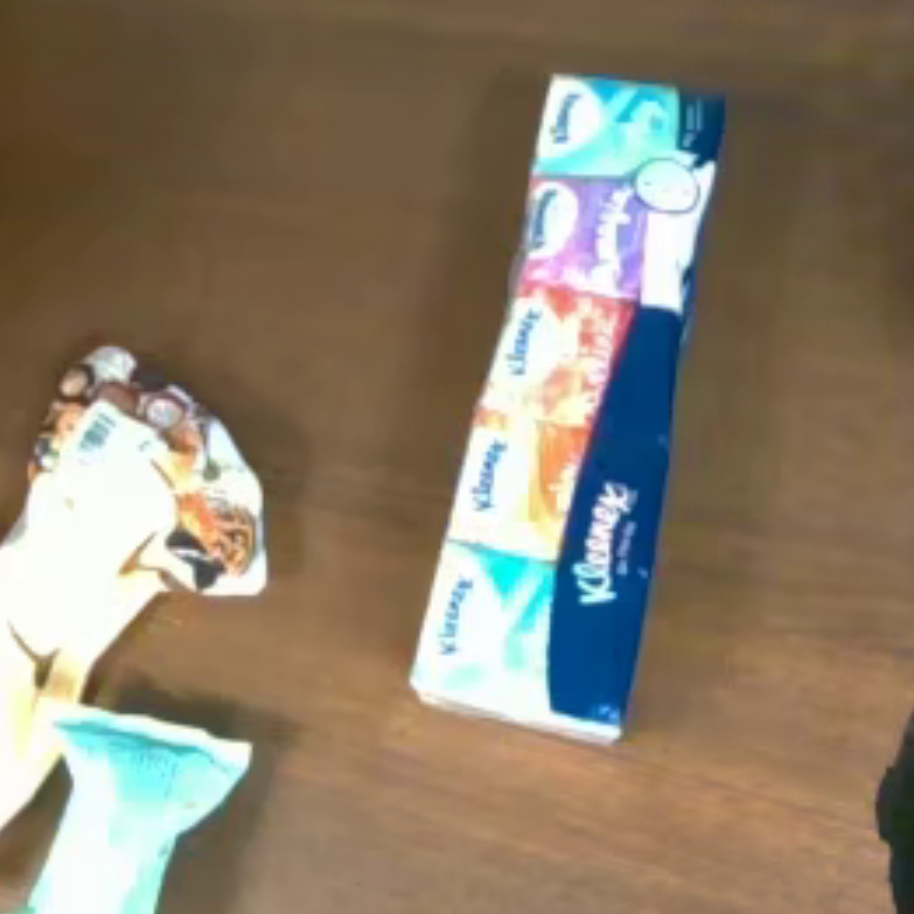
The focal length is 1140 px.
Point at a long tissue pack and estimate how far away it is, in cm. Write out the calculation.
Pixel: (530, 635)
Edge pixels: (487, 380), (671, 424)
Apparent size = sqrt((671 - 487)**2 + (424 - 380)**2) = 189 px
Real size ~ 7.0 cm
Depth = focal length * real size / apparent size = 1140 * 7.0 / 189 = 42.2 cm
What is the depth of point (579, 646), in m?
0.390
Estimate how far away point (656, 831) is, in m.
0.409
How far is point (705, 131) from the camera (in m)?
0.466
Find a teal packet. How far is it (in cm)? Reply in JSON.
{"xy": [159, 772], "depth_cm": 43.0}
